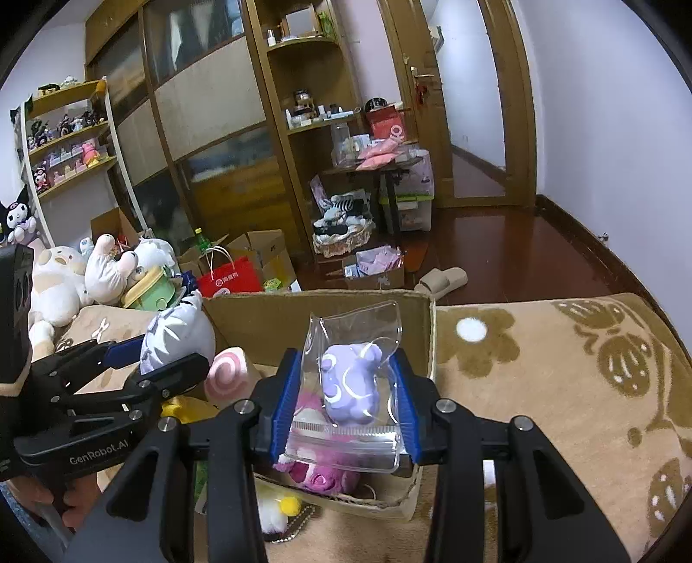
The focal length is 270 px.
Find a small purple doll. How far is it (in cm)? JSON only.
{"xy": [349, 368], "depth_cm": 10.6}
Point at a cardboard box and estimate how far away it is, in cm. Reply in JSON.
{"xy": [263, 323], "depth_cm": 25.2}
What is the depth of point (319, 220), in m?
1.296
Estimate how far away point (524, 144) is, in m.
1.279
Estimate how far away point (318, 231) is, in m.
1.177
